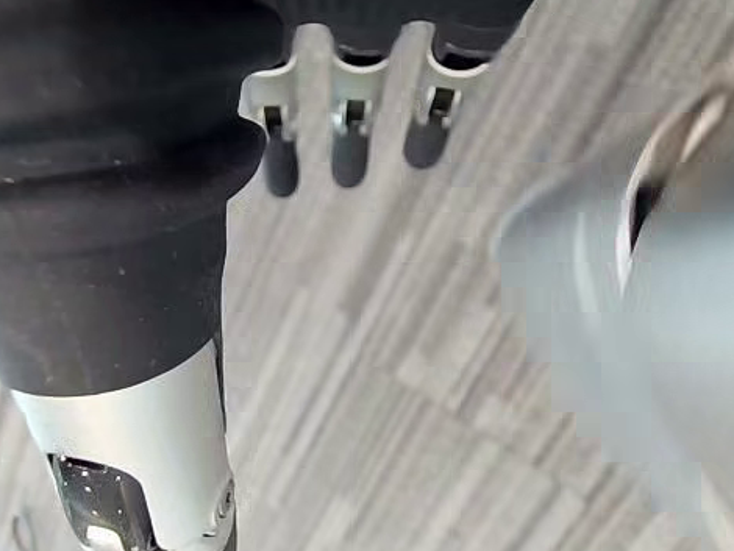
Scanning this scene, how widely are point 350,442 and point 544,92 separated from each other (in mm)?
428

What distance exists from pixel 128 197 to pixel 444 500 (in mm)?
535

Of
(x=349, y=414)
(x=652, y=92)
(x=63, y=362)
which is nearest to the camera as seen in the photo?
(x=63, y=362)

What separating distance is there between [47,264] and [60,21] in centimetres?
3.2

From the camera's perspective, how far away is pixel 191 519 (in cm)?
9.8

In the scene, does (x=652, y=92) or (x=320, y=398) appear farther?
(x=320, y=398)

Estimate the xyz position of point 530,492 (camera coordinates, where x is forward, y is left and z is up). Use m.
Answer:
(0.488, -0.161, -0.215)

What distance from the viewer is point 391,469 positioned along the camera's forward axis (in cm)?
53.9

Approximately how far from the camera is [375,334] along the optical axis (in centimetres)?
53.9

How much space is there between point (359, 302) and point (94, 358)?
18.60 inches

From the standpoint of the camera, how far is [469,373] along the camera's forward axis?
1.653 ft

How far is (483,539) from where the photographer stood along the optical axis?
0.506 meters

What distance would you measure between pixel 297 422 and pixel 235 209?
278mm

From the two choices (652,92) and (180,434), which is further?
(652,92)

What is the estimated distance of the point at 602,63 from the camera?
0.446 metres

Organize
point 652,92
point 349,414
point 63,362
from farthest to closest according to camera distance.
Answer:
1. point 349,414
2. point 652,92
3. point 63,362

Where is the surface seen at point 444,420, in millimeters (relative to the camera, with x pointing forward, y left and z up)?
(516, -82, -154)

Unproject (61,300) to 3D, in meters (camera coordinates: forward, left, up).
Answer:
(0.065, 0.044, -0.004)

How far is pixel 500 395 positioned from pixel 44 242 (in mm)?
485

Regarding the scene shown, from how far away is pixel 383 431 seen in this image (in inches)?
21.31

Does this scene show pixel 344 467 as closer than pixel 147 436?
No

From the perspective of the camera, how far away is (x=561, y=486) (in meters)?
0.477

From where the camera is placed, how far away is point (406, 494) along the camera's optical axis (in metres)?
0.534
